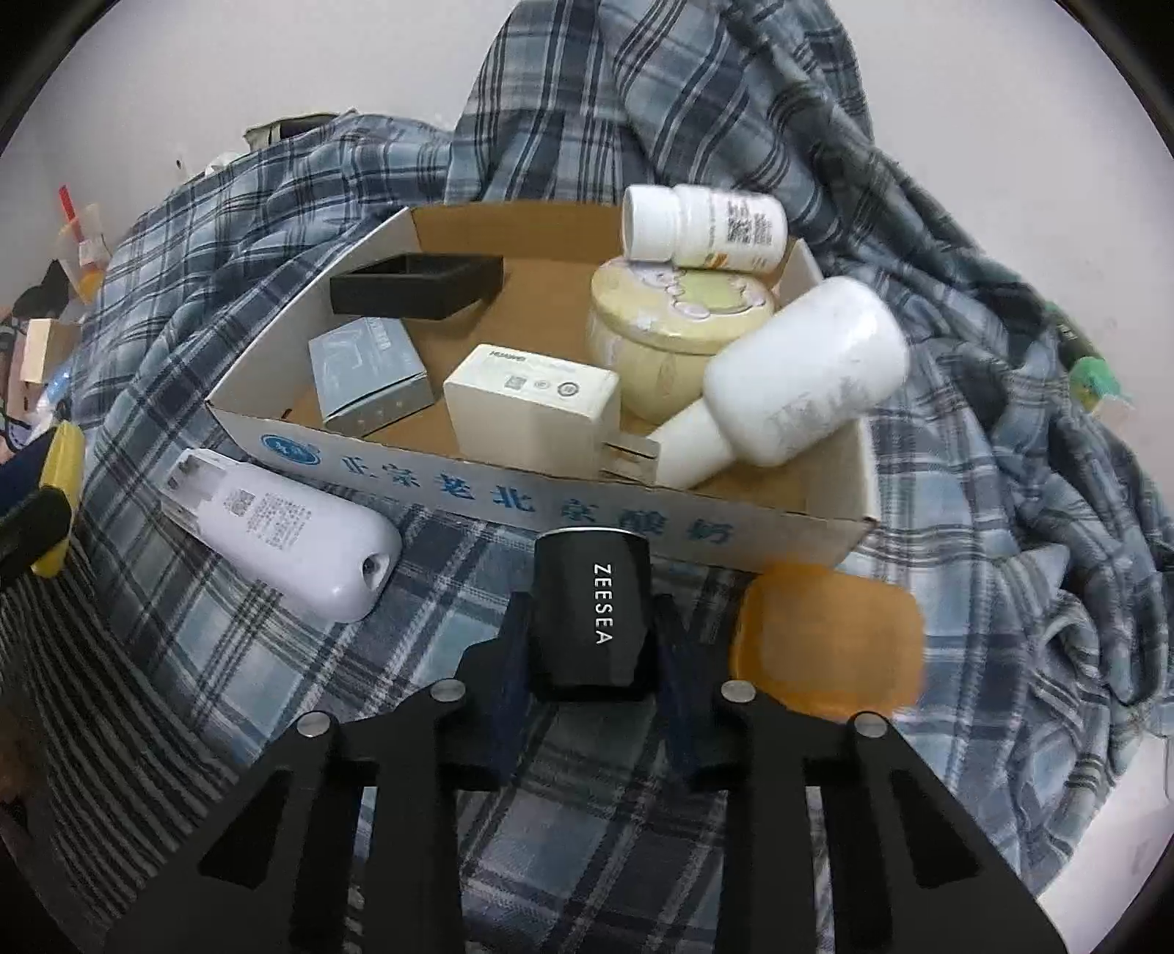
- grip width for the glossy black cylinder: 3 centimeters
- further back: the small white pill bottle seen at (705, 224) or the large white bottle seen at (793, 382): The small white pill bottle
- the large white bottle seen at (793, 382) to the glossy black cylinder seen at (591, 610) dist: 8 centimeters
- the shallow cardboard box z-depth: 12 centimeters
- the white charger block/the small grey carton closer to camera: The white charger block
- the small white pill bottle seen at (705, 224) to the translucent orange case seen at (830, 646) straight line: 14 centimeters
